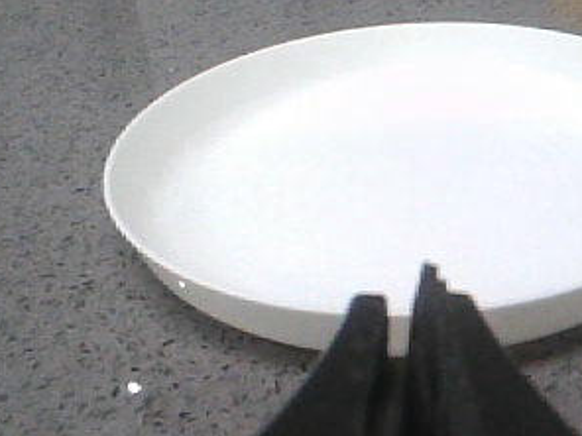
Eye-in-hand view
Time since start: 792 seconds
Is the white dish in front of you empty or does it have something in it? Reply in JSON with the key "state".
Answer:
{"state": "empty"}
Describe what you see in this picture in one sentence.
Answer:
A shallow white round dish sits on a speckled grey surface, with the dark, blurry tips of the gripper at the bottom of the view.
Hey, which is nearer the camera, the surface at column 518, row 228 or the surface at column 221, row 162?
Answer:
The surface at column 518, row 228.
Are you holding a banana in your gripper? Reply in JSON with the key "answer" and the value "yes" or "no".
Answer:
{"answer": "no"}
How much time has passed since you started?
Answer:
792 seconds have passed since I started.
